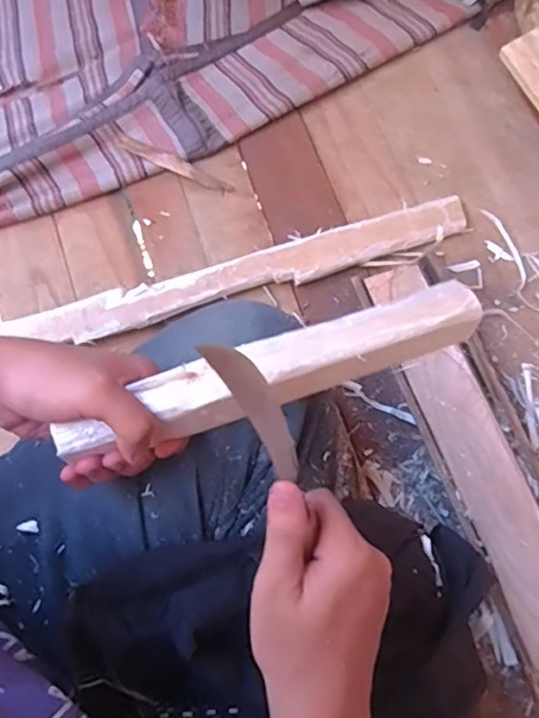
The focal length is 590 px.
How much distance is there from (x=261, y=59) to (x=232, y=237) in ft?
0.805

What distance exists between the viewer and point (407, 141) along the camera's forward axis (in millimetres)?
705

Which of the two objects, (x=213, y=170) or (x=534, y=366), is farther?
(x=213, y=170)

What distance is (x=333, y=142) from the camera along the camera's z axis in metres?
0.706

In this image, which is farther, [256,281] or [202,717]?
[256,281]

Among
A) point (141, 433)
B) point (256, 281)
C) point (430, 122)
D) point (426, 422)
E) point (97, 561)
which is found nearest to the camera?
point (141, 433)

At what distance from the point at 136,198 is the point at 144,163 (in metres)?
0.042

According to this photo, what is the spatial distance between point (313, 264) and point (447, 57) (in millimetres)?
340

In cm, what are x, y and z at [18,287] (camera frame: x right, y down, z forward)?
(-28.5, -8.3, 67.0)

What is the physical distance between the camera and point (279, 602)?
0.983 ft

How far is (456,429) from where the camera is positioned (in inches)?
22.37

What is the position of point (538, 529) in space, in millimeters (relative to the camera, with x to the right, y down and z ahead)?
(236, 148, 525)

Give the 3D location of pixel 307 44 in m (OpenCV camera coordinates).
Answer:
(0.048, -0.399, 0.733)

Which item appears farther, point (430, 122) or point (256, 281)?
point (430, 122)

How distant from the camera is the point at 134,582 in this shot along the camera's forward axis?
0.381 metres

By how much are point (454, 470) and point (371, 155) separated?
0.381m

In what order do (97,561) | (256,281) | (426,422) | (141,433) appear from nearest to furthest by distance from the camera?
(141,433) → (97,561) → (426,422) → (256,281)

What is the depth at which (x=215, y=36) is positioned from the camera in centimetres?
74.1

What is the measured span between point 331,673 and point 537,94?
0.632m

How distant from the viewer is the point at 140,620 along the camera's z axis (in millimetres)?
373

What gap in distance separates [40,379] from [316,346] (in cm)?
15.1

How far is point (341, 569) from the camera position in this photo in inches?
11.97

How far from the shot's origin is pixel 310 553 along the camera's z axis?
31.5cm
